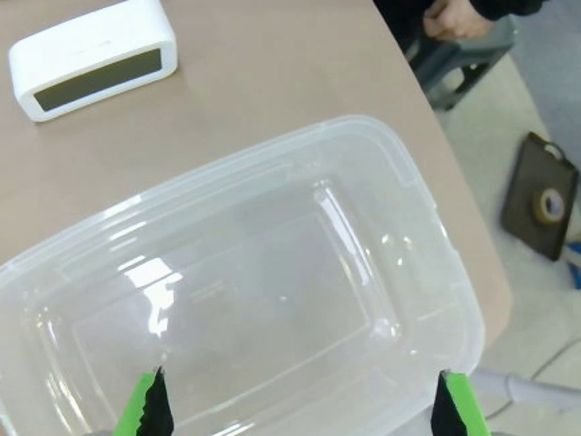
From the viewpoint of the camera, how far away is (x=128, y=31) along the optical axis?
0.342 meters

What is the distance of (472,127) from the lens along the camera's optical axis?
1.521 metres

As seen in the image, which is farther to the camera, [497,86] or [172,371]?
[497,86]

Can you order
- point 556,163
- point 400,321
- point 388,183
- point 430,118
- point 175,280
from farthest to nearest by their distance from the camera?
point 556,163 → point 430,118 → point 400,321 → point 175,280 → point 388,183

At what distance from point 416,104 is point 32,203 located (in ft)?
1.212

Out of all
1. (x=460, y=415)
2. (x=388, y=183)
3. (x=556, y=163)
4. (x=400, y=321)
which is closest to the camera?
(x=460, y=415)

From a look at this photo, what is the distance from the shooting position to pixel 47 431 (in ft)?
1.048

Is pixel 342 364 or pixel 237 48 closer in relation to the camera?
pixel 342 364

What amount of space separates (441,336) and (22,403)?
317 millimetres

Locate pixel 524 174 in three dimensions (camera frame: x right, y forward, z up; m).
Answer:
(0.795, 1.516, 0.154)

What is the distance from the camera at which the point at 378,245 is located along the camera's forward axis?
0.415m

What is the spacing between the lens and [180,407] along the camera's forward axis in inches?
14.54

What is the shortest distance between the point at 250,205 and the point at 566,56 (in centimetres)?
193.3

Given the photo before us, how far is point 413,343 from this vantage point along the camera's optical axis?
404 millimetres

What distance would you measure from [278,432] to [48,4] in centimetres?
45.1

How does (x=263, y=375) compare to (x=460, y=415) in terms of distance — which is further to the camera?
(x=263, y=375)

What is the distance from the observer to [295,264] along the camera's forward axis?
411 millimetres

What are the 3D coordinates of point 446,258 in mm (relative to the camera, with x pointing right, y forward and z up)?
(111, 332, -28)

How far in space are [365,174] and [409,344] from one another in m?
0.155

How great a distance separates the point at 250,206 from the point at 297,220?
1.65 inches

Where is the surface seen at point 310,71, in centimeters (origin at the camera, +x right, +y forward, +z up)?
(1.9, 44.6, 13.9)

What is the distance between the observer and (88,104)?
1.289 feet

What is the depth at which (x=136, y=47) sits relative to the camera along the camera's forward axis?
34.5 cm
